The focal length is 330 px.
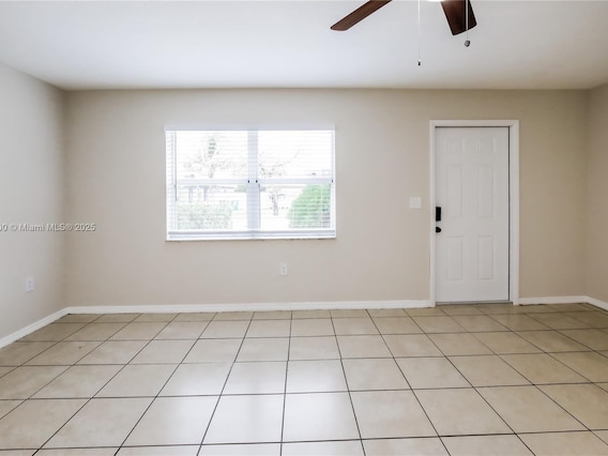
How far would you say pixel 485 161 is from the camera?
377cm

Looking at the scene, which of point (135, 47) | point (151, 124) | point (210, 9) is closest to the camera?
point (210, 9)

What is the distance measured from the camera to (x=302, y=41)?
2543 mm

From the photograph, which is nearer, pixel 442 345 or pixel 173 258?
pixel 442 345

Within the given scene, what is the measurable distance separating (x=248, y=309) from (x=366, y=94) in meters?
2.70

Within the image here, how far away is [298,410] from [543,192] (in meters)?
3.62

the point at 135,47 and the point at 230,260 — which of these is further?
the point at 230,260

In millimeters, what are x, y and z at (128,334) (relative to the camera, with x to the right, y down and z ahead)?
(-1620, 985, 3040)

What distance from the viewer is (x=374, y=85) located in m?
3.49

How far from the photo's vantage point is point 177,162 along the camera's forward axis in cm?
362

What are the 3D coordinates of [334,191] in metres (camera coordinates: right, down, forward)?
(0.34, -0.41, 3.67)

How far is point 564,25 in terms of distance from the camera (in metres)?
2.38

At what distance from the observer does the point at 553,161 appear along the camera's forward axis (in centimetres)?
377

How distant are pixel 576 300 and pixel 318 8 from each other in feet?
13.6

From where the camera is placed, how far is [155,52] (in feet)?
8.85

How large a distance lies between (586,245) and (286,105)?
3.76 m

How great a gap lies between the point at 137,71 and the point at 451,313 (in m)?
3.94

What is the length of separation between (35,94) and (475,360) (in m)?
4.53

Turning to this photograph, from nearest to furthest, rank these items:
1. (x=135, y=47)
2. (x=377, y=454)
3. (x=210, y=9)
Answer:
1. (x=377, y=454)
2. (x=210, y=9)
3. (x=135, y=47)

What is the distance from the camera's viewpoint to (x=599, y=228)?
367 cm

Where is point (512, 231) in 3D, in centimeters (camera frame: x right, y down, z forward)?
(236, 4, 378)

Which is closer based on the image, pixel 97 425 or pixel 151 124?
pixel 97 425

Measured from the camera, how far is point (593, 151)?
12.2 ft
